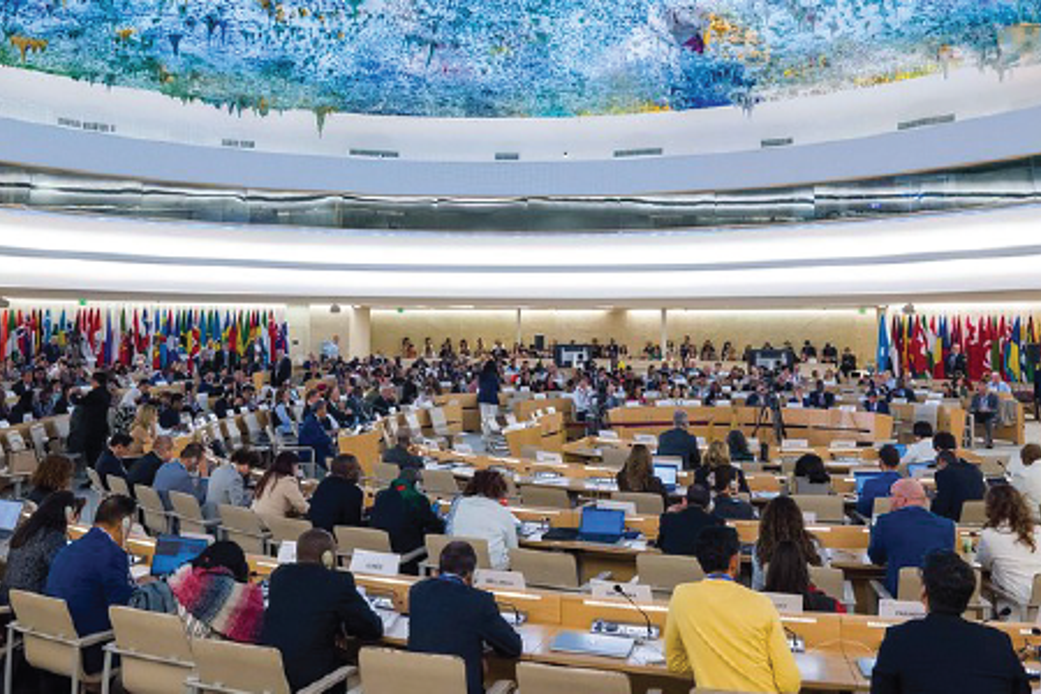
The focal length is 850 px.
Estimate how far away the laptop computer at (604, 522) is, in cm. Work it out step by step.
Opposite edges: (578, 526), (625, 526)
Physical span parallel to the image plane ≈ 37.8 cm
Span in the image = 625 - 578 = 47 px
Depth = focal length × physical span / span in the image = 850 × 37.8 / 47 = 683.6 cm
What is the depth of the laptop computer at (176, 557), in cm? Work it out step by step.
Opposite edges: (154, 543), (210, 543)
Physical span parallel to the image plane ≈ 35.7 cm
Span in the image = 210 - 154 = 56 px
Depth = focal length × physical span / span in the image = 850 × 35.7 / 56 = 541.9 cm
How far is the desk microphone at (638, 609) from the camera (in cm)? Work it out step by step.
Opposite edges: (617, 583), (653, 634)
Physical span parallel to the image plane ≈ 33.9 cm
Span in the image = √((653 - 617)² + (634 - 583)²) = 62 px
Depth = focal length × physical span / span in the image = 850 × 33.9 / 62 = 464.8 cm
